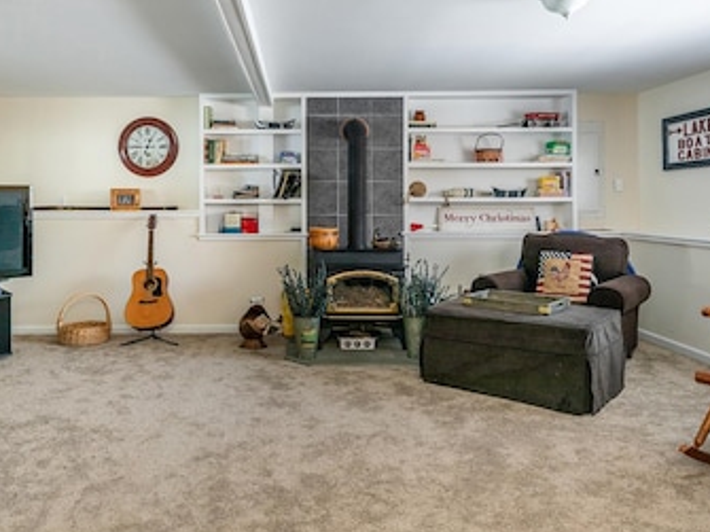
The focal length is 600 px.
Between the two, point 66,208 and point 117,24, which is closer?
point 117,24

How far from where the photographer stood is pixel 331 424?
3.15 m

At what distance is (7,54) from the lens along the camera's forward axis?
3531 mm

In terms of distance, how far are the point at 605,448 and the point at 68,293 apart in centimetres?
422

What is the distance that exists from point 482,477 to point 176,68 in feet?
10.5

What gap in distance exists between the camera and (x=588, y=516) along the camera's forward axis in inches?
91.9

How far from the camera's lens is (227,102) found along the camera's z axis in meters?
5.15

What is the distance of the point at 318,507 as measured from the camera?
231 cm

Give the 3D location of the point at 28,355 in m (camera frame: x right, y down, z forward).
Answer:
(-2.45, 0.66, 4.40)

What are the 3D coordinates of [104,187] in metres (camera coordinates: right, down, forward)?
(-2.22, -0.70, 5.09)

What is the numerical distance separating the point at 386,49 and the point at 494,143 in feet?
6.44

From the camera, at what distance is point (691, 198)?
16.0 feet

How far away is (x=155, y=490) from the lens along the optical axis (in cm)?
240

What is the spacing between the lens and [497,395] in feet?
11.9

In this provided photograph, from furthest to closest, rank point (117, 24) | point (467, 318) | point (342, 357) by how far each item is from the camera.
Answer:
point (342, 357) → point (467, 318) → point (117, 24)

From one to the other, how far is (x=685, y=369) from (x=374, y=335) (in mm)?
2079

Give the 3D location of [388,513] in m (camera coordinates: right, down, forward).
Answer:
(0.11, 0.87, 2.29)

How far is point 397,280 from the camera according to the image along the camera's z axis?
470cm

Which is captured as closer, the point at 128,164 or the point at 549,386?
the point at 549,386

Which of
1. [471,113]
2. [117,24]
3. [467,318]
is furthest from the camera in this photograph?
[471,113]

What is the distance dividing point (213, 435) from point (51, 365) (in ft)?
6.04

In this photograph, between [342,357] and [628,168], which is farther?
[628,168]

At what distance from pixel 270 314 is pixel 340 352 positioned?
1.00 metres
